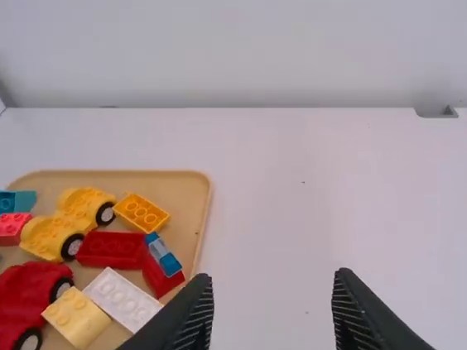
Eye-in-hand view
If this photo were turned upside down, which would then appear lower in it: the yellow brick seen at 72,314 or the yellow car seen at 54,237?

the yellow car

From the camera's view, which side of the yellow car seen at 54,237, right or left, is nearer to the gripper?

right

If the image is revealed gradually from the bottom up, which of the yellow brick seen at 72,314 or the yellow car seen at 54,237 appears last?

the yellow car

